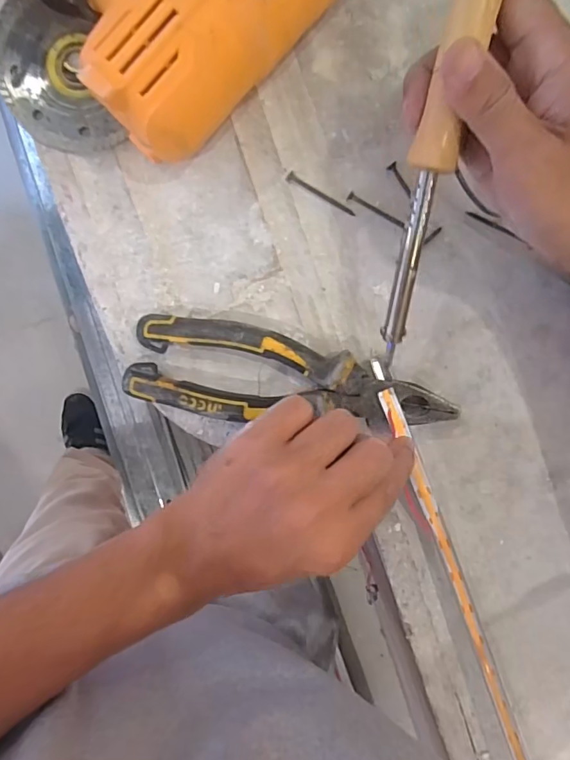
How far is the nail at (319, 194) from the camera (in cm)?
30.8
